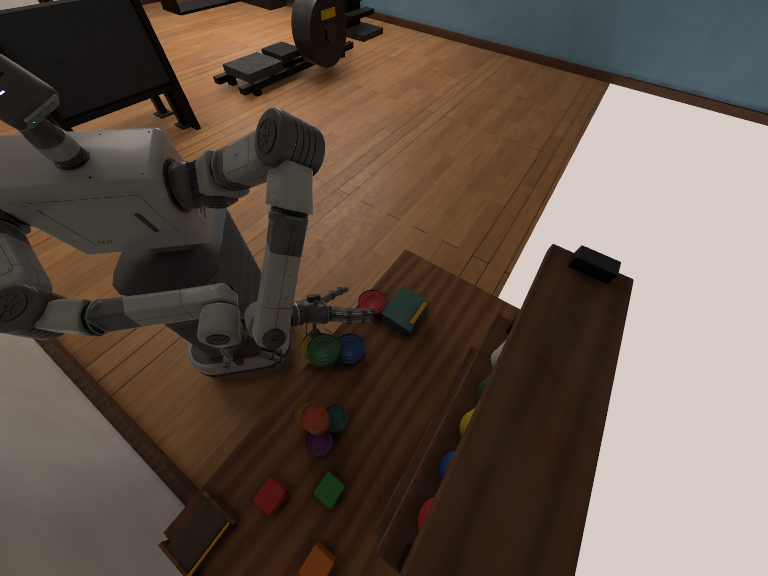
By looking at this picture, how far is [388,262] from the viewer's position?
2.071 m

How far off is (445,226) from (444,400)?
180.8 cm

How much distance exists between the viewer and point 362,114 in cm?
326.2

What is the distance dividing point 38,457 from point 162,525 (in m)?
0.431

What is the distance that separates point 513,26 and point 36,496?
6421mm

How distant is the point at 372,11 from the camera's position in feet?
15.281

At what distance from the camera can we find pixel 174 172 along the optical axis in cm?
68.1

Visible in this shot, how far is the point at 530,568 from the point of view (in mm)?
236

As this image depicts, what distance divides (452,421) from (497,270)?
1.760 meters

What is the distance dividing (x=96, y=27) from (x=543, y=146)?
3.965 meters

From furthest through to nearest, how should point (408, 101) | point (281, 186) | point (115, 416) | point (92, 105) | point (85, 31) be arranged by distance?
point (408, 101) → point (92, 105) → point (85, 31) → point (115, 416) → point (281, 186)

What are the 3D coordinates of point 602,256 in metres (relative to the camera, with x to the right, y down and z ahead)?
(0.313, -0.045, 0.405)

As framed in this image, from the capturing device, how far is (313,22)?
319.1 cm

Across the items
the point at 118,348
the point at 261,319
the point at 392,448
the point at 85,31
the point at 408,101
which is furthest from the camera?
the point at 408,101

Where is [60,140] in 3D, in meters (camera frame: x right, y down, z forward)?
(-0.664, -0.303, 0.580)

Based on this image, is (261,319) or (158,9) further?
(158,9)

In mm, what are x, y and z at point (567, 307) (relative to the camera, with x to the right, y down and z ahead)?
(247, 26, 380)

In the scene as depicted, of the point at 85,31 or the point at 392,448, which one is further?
the point at 85,31

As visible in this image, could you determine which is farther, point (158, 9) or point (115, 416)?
point (158, 9)

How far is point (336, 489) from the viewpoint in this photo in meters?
0.622

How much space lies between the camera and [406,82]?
12.449 ft

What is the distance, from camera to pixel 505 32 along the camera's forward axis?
4.394 metres

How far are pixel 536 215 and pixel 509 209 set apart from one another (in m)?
0.229
